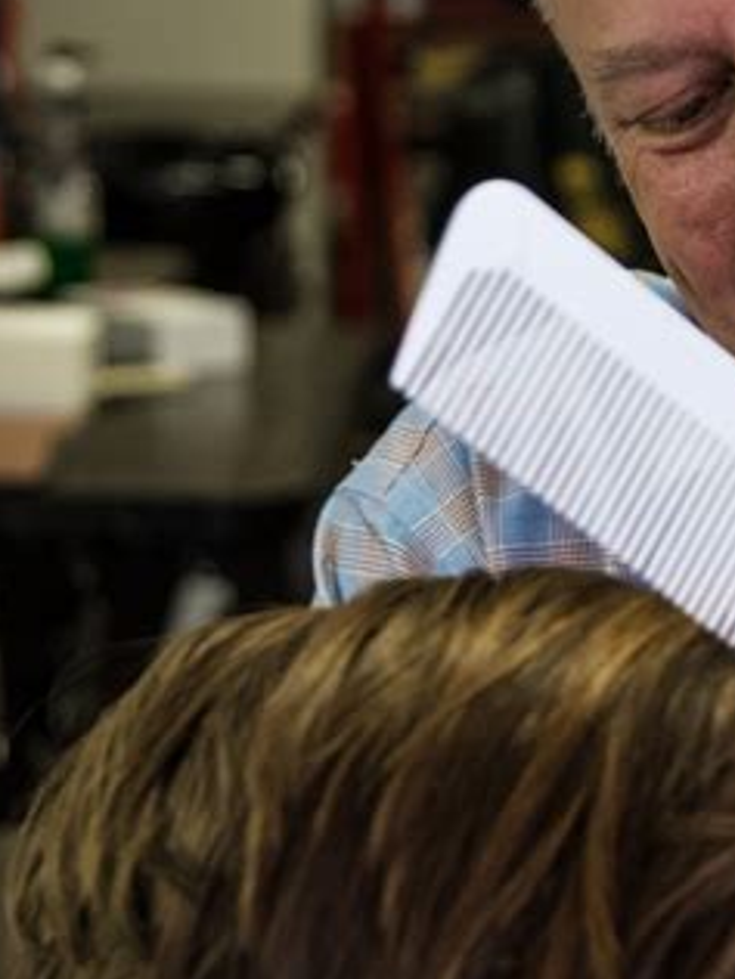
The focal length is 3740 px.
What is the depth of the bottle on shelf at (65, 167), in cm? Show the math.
Endpoints: (63, 44), (67, 290)
Actual span ≈ 36.7 cm
Apparent span = √((67 - 63)² + (290 - 44)²) = 246 px
Distance = focal length · actual span / apparent span = 3740 · 36.7 / 246 = 558.0 cm
